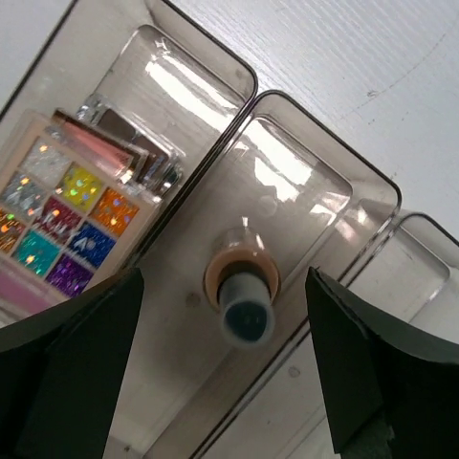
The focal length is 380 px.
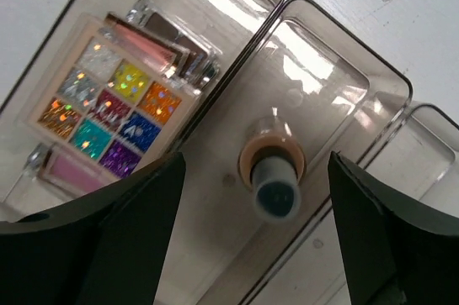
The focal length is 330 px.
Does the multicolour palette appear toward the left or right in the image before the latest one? Left.
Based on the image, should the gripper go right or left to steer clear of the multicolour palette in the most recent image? Right.
